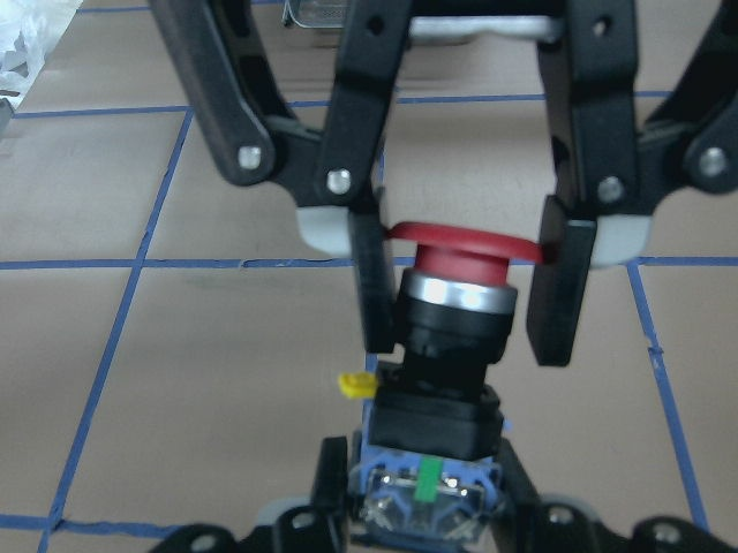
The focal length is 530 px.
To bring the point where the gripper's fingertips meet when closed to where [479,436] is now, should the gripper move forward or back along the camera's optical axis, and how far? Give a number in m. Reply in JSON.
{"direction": "back", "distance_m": 0.033}

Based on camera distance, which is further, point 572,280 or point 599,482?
point 599,482

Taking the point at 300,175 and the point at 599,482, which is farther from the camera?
the point at 599,482

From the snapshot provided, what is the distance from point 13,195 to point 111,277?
19.0 cm

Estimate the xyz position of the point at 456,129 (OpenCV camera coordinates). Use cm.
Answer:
(9.6, -17.0, 61.1)

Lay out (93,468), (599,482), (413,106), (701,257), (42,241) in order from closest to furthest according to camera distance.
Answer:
1. (599,482)
2. (93,468)
3. (701,257)
4. (42,241)
5. (413,106)

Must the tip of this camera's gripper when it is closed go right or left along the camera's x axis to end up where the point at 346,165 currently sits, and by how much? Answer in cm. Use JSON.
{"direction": "left", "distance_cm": 1.8}

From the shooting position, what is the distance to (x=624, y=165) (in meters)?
0.109

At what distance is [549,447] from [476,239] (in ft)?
1.119

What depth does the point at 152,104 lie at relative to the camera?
67.6 cm

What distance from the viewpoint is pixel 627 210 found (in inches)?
4.54

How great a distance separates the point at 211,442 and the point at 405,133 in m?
0.389

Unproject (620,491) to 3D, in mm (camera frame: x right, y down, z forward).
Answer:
(181, 155, 389)

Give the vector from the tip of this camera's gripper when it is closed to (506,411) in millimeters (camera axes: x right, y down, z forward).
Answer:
(95, 49, 267)

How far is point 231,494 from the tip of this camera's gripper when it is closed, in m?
0.296

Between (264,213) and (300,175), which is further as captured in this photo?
(264,213)

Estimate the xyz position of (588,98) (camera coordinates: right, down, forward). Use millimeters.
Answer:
(42, -35, 104)

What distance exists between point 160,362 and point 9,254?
231mm

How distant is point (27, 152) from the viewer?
0.645 m

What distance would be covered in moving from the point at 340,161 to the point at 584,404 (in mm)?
380

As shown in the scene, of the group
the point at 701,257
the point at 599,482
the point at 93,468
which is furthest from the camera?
the point at 701,257

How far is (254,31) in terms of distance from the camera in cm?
11.0

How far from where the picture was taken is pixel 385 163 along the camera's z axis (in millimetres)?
591

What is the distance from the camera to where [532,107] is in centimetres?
62.1

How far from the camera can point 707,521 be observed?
1.229ft

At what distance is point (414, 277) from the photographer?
12.8cm

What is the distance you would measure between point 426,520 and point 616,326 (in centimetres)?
38.8
